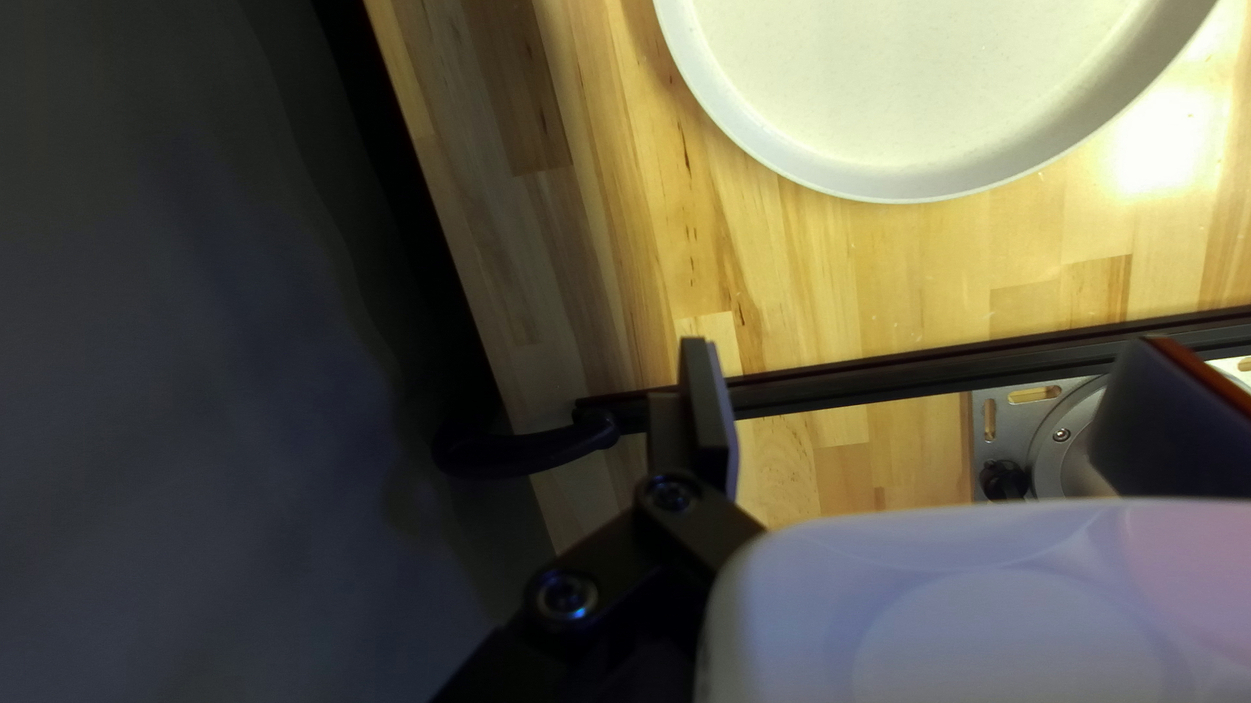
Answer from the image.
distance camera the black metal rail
about 37.2 centimeters
